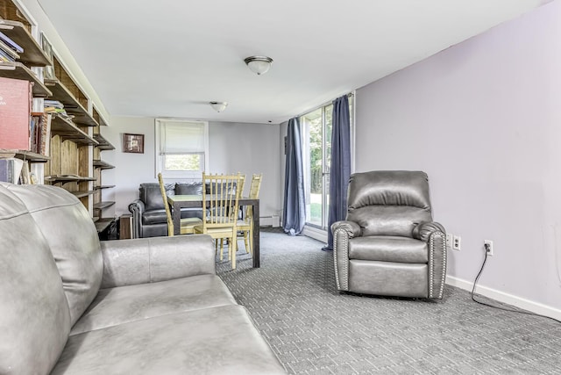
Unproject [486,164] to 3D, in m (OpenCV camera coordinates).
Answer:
(1.69, -0.19, 2.76)

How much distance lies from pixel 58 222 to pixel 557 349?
8.24ft

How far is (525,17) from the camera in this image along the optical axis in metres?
2.46

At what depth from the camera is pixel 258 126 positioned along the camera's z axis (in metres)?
6.91

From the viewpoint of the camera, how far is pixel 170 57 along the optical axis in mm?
3211

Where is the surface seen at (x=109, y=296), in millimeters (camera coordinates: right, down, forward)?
(-714, 453, 1401)

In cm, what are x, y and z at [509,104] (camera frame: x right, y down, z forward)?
(177, -64, 259)

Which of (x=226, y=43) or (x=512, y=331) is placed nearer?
(x=512, y=331)

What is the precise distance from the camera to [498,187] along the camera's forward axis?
105 inches

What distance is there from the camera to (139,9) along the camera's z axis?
2.31m

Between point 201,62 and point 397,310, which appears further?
point 201,62

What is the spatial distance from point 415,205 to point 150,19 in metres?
2.67

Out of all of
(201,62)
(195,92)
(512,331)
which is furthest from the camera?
(195,92)

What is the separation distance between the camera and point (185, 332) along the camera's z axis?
104 cm

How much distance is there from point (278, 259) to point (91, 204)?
8.77ft

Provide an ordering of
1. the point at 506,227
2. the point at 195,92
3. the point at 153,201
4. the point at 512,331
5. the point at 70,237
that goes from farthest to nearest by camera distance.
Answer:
the point at 153,201
the point at 195,92
the point at 506,227
the point at 512,331
the point at 70,237

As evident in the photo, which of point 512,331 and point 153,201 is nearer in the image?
point 512,331

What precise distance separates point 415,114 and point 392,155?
1.73 feet

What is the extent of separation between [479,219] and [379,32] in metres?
1.75

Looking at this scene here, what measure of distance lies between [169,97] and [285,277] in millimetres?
3025

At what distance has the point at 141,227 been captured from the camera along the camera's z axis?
4949mm

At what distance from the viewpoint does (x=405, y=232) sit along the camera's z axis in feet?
9.75

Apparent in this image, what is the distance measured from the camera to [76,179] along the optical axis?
3338mm
